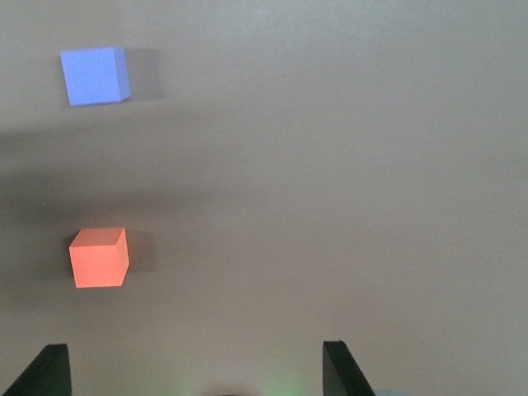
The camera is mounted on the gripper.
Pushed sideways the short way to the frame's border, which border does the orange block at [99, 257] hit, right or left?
left
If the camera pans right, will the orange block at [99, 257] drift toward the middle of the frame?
no
